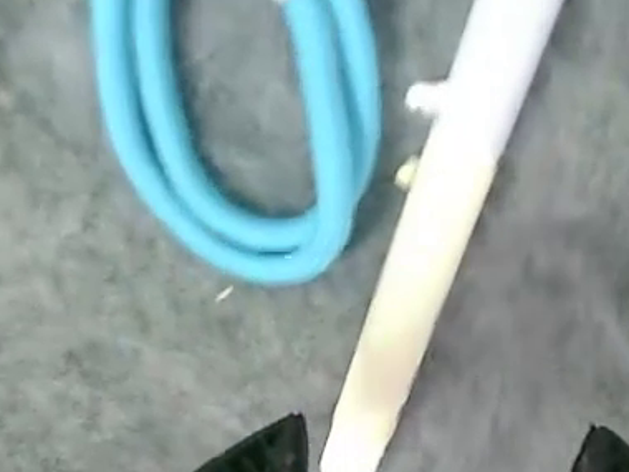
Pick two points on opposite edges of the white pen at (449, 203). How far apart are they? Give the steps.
Actual size ≈ 1.3 cm
Opposite edges: (410, 188), (479, 215)
Size in pixels = √((479 - 410)² + (215 - 188)²) = 74 px
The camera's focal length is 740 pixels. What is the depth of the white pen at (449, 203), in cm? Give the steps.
Distance = focal length · actual size / size in pixels = 740 · 1.3 / 74 = 13.0 cm
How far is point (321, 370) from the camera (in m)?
0.15
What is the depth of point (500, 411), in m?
0.15
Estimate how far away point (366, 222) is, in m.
0.13
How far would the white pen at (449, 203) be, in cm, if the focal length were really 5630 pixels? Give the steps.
Distance = focal length · actual size / size in pixels = 5630 · 1.3 / 74 = 98.9 cm
